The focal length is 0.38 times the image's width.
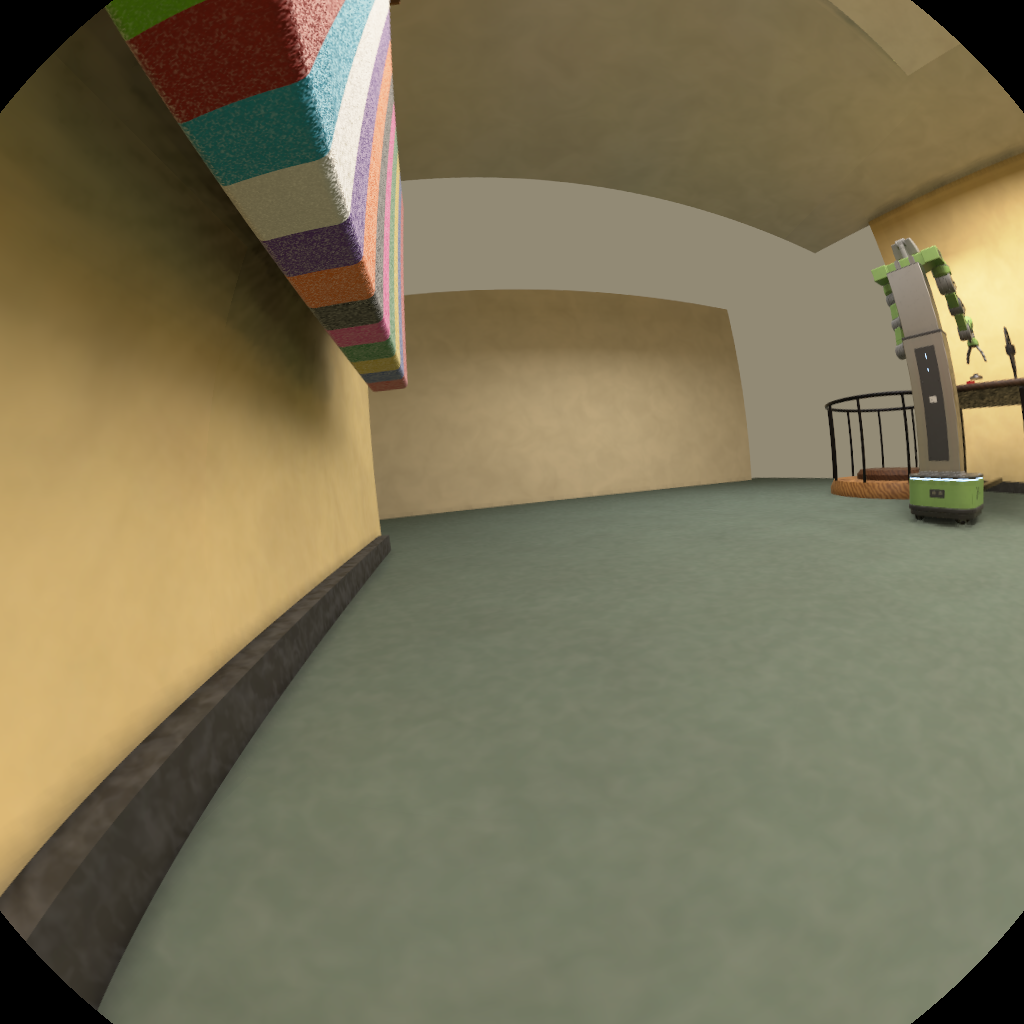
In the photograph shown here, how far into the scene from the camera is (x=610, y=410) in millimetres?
5548

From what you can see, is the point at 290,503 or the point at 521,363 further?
the point at 521,363

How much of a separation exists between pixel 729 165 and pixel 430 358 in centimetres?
434.6

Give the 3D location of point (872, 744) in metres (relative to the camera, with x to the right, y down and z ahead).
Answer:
(0.477, 0.307, 0.291)

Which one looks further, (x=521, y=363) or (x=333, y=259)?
(x=521, y=363)

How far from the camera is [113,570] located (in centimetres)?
31.4

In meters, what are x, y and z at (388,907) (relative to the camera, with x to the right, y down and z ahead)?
(-0.116, 0.372, 0.219)

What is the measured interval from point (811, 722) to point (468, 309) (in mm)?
5791

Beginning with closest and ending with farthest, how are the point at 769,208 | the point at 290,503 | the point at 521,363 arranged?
1. the point at 290,503
2. the point at 769,208
3. the point at 521,363

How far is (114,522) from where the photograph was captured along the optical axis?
12.80 inches

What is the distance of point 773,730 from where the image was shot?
0.405 metres

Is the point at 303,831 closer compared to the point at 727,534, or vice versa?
the point at 303,831

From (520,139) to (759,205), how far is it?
8.271 ft

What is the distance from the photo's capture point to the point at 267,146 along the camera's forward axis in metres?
0.243

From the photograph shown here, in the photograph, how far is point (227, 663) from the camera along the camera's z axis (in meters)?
0.554

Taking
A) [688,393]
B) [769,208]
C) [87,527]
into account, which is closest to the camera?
[87,527]

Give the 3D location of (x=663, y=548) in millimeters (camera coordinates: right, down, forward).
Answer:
(685, 165, 1674)

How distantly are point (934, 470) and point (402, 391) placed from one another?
18.165ft

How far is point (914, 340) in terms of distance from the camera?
3.717ft

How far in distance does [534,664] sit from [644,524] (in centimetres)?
188.2

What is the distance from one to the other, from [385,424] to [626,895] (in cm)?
536.1

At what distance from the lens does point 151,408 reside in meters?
0.407

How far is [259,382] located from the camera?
0.816 metres
